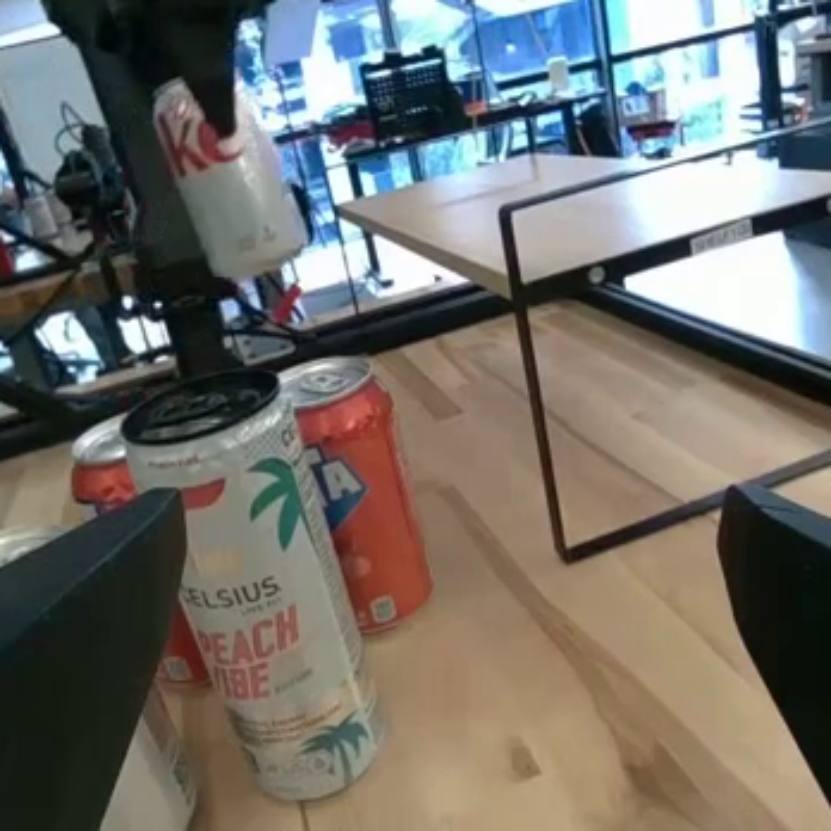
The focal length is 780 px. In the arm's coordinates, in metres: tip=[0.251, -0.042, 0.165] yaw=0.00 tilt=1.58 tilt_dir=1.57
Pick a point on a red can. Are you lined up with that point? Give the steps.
Red can: at (340, 399)
Spot straight below the gripper: below the picture
Gap right in the picture ≈ -0.044 m
Gap up in the picture ≈ 0.214 m
Picture right, in the arm's axes = (cos(yaw), sin(yaw)) = (cos(0.00), sin(0.00)) = (1.000, 0.000)
Picture up, in the arm's axes = (-sin(yaw), cos(yaw)) = (0.000, 1.000)
Move = gap right × picture right + gap up × picture up = -0.044 × (1.000, 0.000) + 0.214 × (0.000, 1.000) = (-0.044, 0.214) m
Goal = tip + move = (0.251, -0.042) + (-0.044, 0.214) = (0.207, 0.172) m
Length of the move = √((-0.044)² + 0.214²) = 0.218 m
Lined up (within 0.02 m)? 0.218 ≥ 0.02, so no
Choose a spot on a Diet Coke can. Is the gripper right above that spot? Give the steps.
Diet Coke can: at (223, 165)
Spot straight below the gripper: below the picture
Gap right in the picture ≈ -0.104 m
Gap up in the picture ≈ 0.390 m
Picture right, in the arm's axes = (cos(yaw), sin(yaw)) = (cos(0.00), sin(0.00)) = (1.000, 0.000)
Picture up, in the arm's axes = (-sin(yaw), cos(yaw)) = (0.000, 1.000)
Move = gap right × picture right + gap up × picture up = -0.104 × (1.000, 0.000) + 0.390 × (0.000, 1.000) = (-0.104, 0.390) m
Goal = tip + move = (0.251, -0.042) + (-0.104, 0.390) = (0.147, 0.348) m
Length of the move = √((-0.104)² + 0.390²) = 0.404 m
Lined up (within 0.02 m)? 0.404 ≥ 0.02, so no
